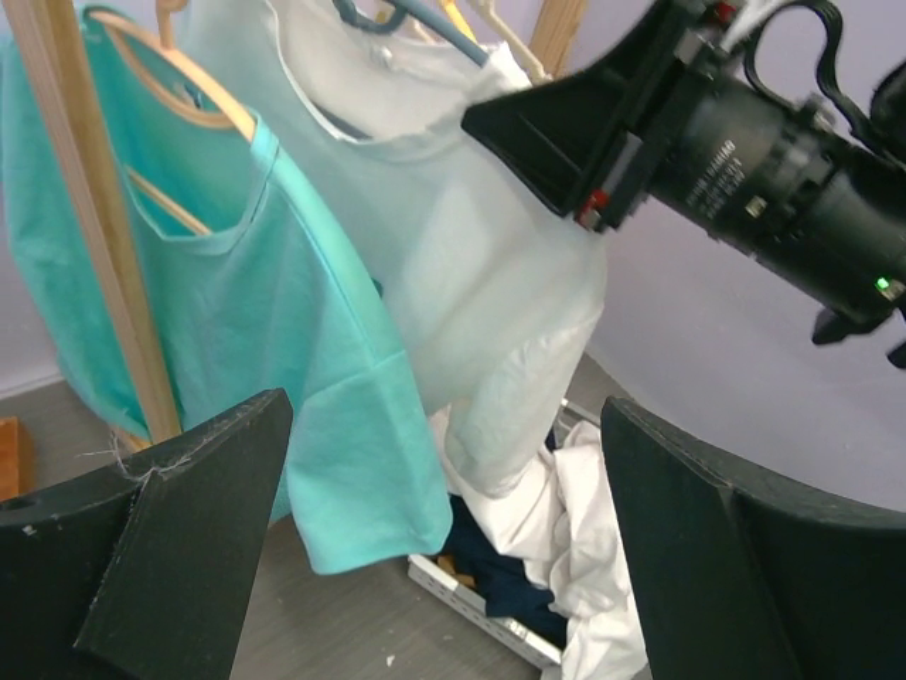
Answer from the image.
In this picture, the cloth at pixel x=265, y=303 is positioned, with respect to the wooden rod at pixel x=46, y=24, to the right.
Sliding the wooden rod at pixel x=46, y=24 over to the cloth at pixel x=265, y=303 would move it in the image in this vertical direction: down.
